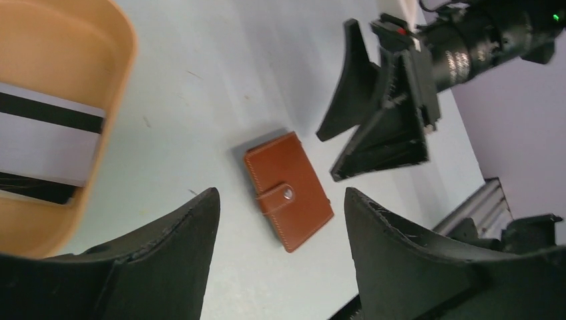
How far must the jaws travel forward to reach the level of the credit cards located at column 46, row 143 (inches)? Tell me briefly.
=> Close to 1.8 inches.
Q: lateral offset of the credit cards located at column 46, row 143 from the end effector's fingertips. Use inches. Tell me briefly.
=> It comes to 6.0 inches to the left.
